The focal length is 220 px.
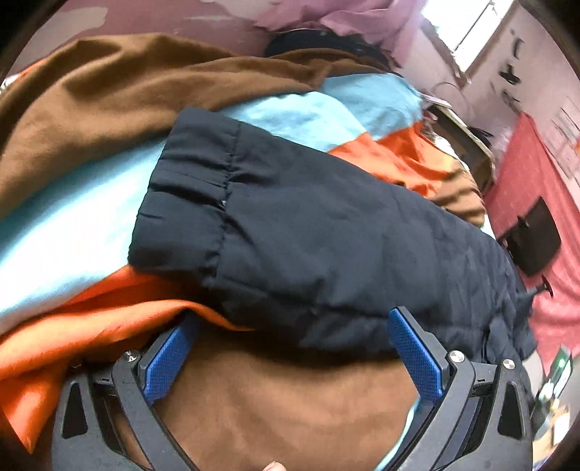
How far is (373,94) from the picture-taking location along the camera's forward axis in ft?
1.338

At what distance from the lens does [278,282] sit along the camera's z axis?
0.331 ft

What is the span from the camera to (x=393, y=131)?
16.58 inches

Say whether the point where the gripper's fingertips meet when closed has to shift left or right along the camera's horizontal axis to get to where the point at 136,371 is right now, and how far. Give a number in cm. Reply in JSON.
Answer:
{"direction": "left", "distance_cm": 5.4}

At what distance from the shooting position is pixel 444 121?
64.0 cm

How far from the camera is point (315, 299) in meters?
0.107

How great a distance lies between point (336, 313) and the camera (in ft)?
0.364

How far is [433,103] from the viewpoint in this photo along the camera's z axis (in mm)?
628

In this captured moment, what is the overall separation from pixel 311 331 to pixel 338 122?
29.3 centimetres

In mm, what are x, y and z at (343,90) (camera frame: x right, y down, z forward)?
(114, -324, 382)

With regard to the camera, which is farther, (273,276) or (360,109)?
(360,109)

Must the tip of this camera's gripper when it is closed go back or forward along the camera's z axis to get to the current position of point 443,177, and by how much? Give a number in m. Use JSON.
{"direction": "forward", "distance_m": 0.307}

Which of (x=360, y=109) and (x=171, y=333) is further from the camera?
(x=360, y=109)

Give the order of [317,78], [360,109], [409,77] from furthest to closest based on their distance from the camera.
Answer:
[409,77] > [360,109] > [317,78]

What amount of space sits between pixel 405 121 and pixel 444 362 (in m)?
0.559

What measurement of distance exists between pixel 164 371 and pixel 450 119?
1041 mm

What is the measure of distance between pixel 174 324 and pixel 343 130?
0.314 meters

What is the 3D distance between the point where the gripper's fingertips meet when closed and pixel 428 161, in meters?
0.535

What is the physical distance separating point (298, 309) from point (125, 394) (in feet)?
0.278

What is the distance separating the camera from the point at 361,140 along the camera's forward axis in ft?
0.976

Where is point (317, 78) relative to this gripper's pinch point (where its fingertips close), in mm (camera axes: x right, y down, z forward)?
(49, -325, 183)

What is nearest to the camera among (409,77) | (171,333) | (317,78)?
(171,333)

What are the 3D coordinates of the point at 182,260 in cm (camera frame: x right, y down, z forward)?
(-4.6, 0.7, 8.9)

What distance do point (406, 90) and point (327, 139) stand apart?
0.469 metres

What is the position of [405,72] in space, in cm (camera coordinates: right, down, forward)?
(43.5, -64.5, 56.8)

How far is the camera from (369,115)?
401mm

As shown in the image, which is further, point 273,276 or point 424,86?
point 424,86
